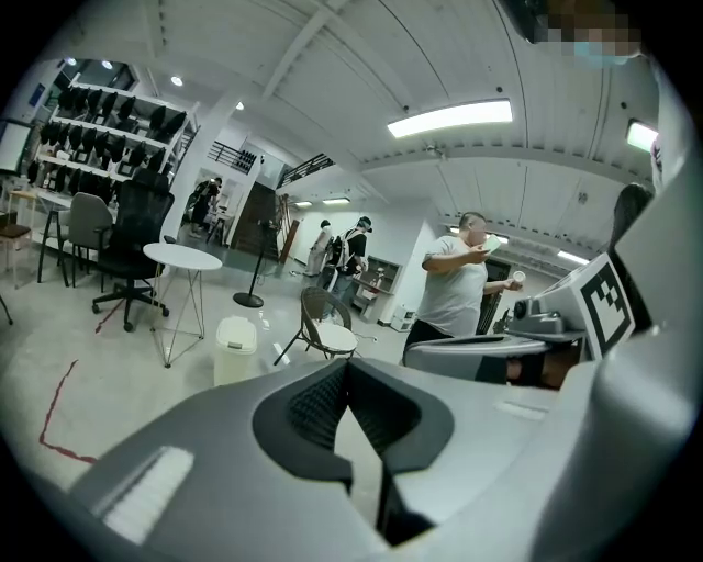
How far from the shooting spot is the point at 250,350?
72.4 cm

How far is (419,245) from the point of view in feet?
10.744

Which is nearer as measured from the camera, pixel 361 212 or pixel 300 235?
pixel 361 212

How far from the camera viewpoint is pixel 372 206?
4156mm

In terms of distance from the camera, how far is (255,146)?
6358 millimetres

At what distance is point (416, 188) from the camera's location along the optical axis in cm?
294.1

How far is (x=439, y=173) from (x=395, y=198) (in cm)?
152.1

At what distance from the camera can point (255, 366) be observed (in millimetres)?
1062

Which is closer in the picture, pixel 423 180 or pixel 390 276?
pixel 423 180

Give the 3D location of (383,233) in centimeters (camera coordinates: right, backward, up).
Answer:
(85.6, -375.8, 101.5)

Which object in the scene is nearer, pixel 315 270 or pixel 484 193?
pixel 484 193

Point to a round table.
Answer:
(181, 259)

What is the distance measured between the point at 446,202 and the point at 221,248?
492.0 centimetres

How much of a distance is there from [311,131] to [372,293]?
303.4 centimetres

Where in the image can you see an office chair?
(133,236)

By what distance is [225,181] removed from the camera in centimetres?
543.0

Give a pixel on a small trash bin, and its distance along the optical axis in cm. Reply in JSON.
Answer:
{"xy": [234, 347], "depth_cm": 66.6}

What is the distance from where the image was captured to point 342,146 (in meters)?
2.512

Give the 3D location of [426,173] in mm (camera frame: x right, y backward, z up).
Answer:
(1354, -2397, 1752)

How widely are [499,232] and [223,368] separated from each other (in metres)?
4.538
